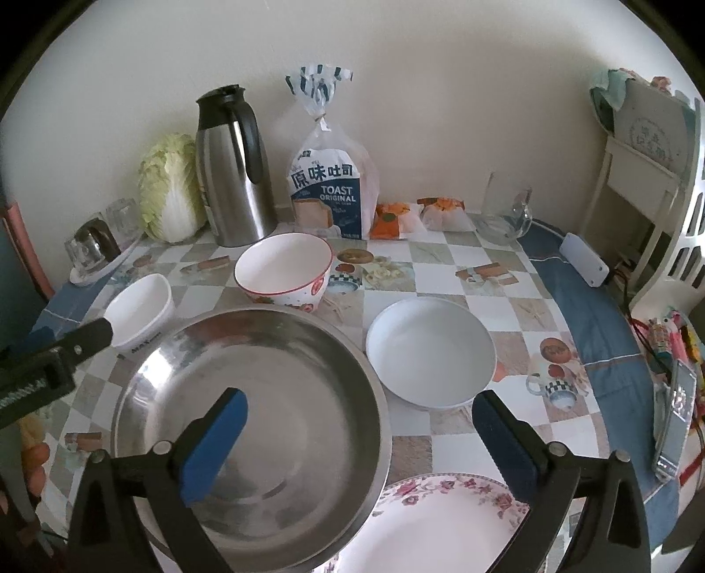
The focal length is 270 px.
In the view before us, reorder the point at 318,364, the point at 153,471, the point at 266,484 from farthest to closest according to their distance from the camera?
the point at 318,364 → the point at 266,484 → the point at 153,471

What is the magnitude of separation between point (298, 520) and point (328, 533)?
33 mm

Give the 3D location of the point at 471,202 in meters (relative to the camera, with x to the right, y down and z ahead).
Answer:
(0.242, -0.228, 0.504)

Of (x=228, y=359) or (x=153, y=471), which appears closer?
(x=153, y=471)

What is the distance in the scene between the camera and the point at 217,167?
338 millimetres

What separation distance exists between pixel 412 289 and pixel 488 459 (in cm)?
22.6

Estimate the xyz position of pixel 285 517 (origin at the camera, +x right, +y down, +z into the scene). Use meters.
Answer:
(-0.051, 0.147, 0.147)

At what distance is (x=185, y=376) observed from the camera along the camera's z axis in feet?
0.722

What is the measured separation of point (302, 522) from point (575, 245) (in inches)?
23.15

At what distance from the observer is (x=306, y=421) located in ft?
0.657

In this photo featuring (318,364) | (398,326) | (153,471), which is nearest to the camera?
(153,471)

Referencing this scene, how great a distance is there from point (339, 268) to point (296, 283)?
6.4 cm

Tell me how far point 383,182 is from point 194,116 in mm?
436

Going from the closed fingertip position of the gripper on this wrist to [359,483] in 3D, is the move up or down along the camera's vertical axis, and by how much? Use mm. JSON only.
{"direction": "down", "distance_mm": 77}

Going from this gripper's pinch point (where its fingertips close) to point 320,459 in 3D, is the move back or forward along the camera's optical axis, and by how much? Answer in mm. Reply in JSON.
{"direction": "forward", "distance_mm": 51}

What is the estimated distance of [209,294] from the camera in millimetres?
343

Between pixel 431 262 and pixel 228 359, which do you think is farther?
pixel 431 262

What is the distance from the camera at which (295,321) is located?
23.6 centimetres

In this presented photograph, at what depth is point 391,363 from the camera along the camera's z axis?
0.239m

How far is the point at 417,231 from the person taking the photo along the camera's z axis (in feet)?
1.350

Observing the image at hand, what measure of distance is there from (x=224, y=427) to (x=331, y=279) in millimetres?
290

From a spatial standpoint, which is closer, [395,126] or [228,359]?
[228,359]

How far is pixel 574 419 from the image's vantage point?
8.14 inches

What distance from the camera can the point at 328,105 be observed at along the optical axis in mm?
384

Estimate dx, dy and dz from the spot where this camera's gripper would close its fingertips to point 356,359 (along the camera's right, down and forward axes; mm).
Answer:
(-2, 1, 75)

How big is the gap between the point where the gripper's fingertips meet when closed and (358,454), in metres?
0.080

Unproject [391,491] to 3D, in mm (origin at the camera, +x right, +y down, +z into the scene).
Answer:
(25, 130, 163)
